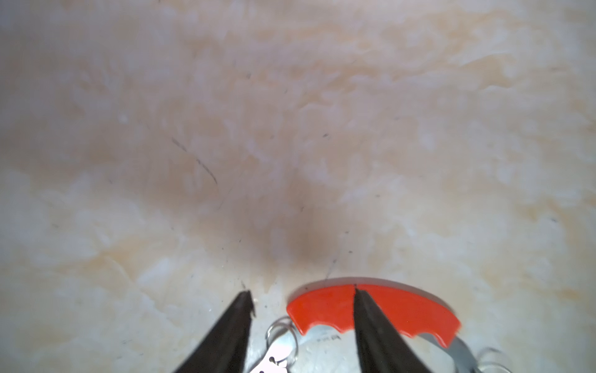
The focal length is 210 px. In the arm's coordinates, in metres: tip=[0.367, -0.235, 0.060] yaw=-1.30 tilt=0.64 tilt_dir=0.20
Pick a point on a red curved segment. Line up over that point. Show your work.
Red curved segment: pixel (323, 306)
Where the gripper would land: (295, 275)
Gap right in the picture ≈ 0.020 m
Gap up in the picture ≈ -0.019 m
Picture right, in the arm's axes = (cos(yaw), sin(yaw)) = (cos(-1.30), sin(-1.30)) = (0.267, -0.964)
Picture up, in the arm's axes = (-sin(yaw), cos(yaw)) = (0.964, 0.267)
Move = gap right × picture right + gap up × picture up = 0.020 × (0.267, -0.964) + (-0.019) × (0.964, 0.267) = (-0.013, -0.024) m
Goal = tip + move = (0.367, -0.235) + (-0.013, -0.024) = (0.354, -0.259) m
Distance to move = √((-0.013)² + (-0.024)²) = 0.027 m
Lined up already (within 0.02 m)? 0.027 ≥ 0.02, so no
